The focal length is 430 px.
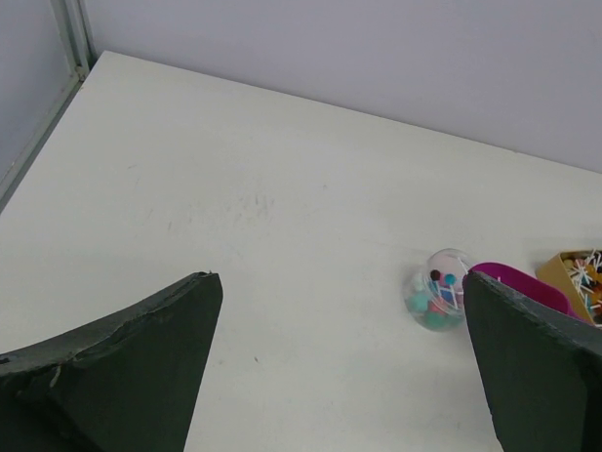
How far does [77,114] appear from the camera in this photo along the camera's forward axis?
588 millimetres

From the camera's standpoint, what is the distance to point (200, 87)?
66.2 cm

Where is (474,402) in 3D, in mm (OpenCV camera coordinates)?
(195, 199, 455)

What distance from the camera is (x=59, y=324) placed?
432 mm

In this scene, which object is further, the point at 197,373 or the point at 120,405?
the point at 197,373

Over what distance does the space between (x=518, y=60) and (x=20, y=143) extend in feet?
2.29

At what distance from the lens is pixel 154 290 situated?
0.47m

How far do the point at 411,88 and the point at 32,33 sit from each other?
520mm

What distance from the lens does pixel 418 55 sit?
2.002ft

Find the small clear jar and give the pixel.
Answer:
(439, 289)

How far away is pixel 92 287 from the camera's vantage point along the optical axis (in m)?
0.46

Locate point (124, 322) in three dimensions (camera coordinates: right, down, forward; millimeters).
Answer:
(-39, 22, 99)

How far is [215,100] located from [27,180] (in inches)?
10.51

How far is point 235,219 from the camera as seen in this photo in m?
0.54

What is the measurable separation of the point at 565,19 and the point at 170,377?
65.9 centimetres

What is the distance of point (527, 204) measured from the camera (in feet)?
2.16

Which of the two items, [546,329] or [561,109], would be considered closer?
[546,329]

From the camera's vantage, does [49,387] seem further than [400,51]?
No
